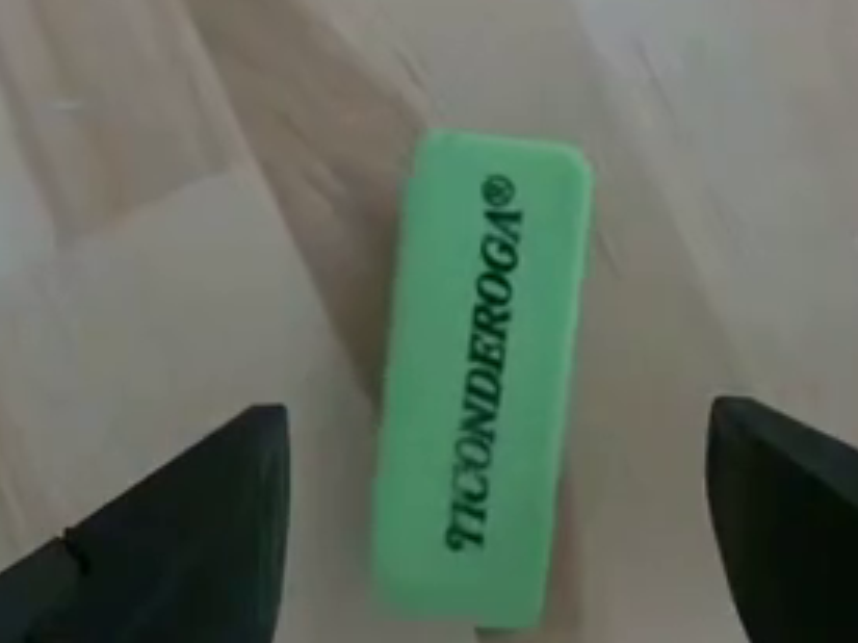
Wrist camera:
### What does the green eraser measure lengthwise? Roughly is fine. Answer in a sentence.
Judging from the image, the green eraser is about 0.05 m long.

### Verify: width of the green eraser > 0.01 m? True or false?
true

